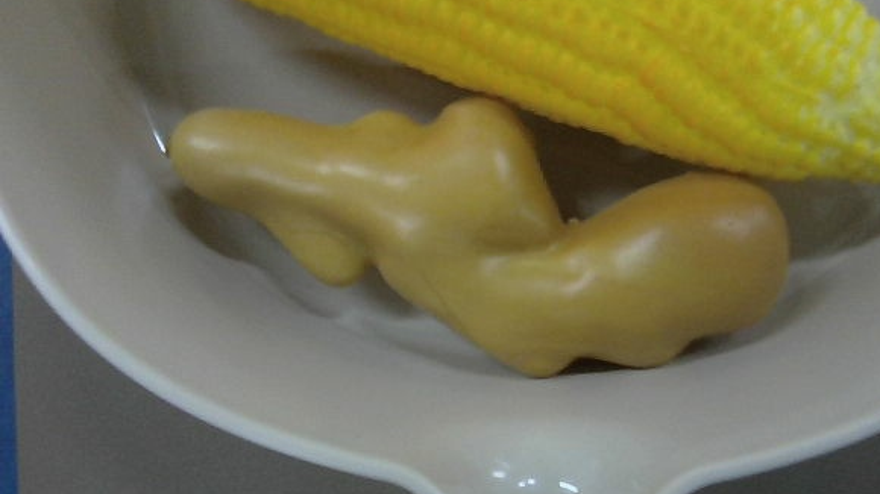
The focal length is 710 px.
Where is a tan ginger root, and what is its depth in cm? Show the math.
Location: (443, 203)
Endpoints: (176, 131), (763, 318)
Size in pixels = √((763 - 176)² + (318 - 131)²) = 616 px
Physical size ≈ 12.7 cm
Depth = focal length × physical size / size in pixels = 710 × 12.7 / 616 = 14.6 cm
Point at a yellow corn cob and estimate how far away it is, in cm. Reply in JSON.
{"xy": [763, 76], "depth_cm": 13.1}
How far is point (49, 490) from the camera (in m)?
0.201
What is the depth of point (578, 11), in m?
0.130
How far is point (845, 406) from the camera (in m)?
0.123
